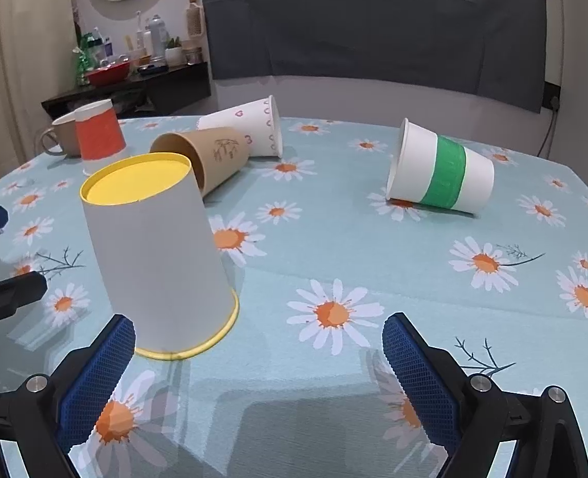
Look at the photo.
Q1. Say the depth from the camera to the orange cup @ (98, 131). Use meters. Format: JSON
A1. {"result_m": 0.324}

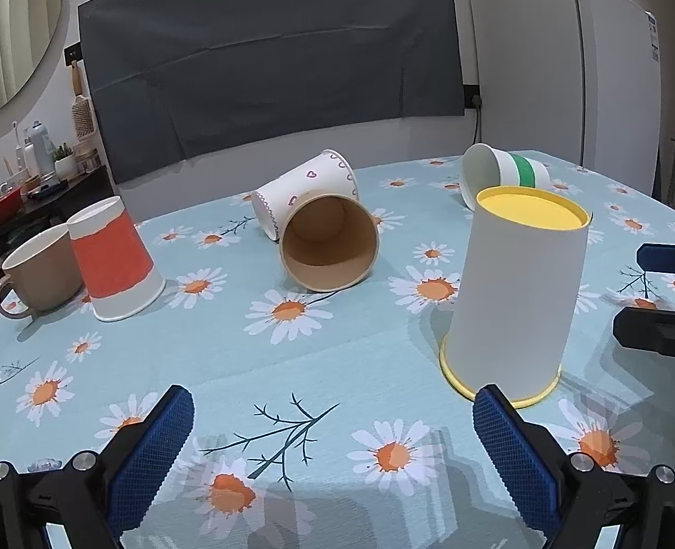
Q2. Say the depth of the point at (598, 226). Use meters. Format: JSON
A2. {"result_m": 0.309}

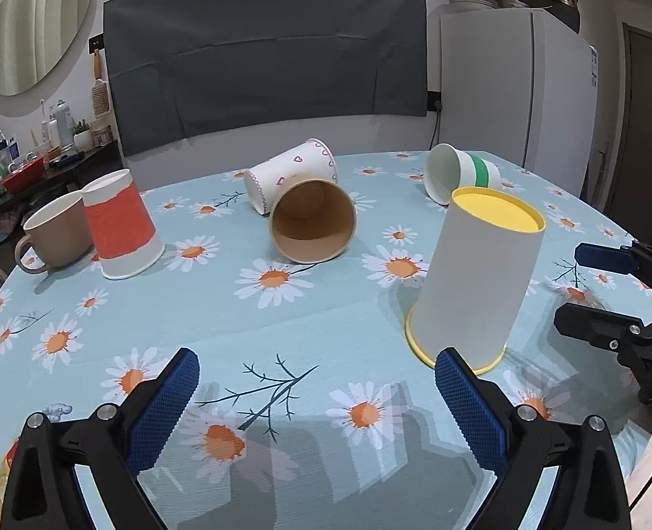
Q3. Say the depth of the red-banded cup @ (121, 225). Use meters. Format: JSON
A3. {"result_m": 0.216}

